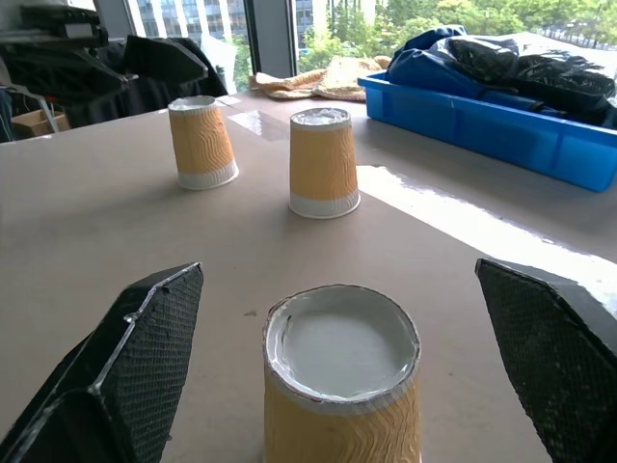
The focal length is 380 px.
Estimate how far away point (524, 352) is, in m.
0.079
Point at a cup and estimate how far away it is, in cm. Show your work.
Location: (202, 147)
Opposite edges: (197, 97), (210, 187)
Span in pixels = √((210 − 197)² + (187 − 97)²) = 91 px
True span ≈ 9.8 cm
Distance = focal length × true span ÷ span in pixels = 380 × 9.8 ÷ 91 = 40.9 cm
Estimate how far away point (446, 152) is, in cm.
46.8
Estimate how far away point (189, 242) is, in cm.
33.2
